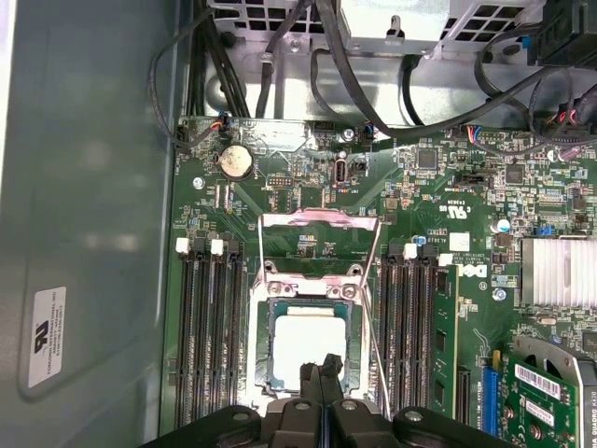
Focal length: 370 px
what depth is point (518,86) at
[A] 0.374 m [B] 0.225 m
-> [B]
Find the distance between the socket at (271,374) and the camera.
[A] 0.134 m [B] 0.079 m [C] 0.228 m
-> [C]
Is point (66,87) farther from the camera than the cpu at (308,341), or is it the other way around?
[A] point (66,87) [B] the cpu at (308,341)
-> [B]
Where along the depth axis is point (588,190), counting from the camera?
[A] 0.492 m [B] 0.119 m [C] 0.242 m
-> [C]
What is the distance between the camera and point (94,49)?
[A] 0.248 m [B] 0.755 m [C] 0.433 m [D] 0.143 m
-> [D]
